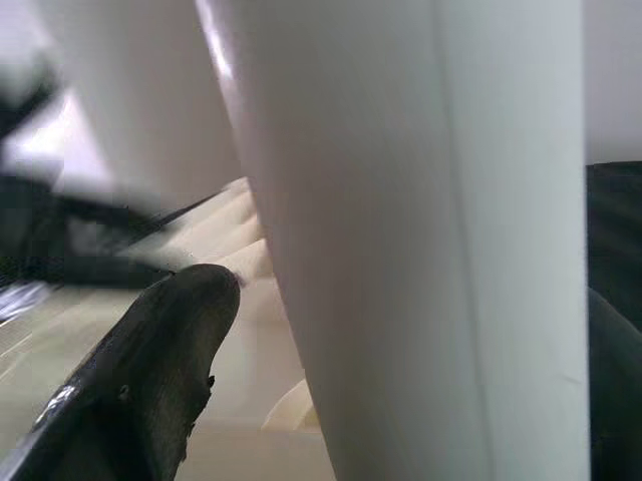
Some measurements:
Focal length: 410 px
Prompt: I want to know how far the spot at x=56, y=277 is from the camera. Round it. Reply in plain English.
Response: Maybe 18 cm.

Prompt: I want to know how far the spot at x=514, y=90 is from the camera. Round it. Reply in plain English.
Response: Maybe 5 cm.

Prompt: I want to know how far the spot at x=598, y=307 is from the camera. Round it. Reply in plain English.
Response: Maybe 7 cm.

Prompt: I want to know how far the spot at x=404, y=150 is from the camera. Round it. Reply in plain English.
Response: Maybe 5 cm.

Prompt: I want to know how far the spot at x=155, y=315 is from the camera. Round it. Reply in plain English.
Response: Maybe 7 cm.

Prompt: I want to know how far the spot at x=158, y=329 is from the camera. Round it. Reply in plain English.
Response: Maybe 7 cm.

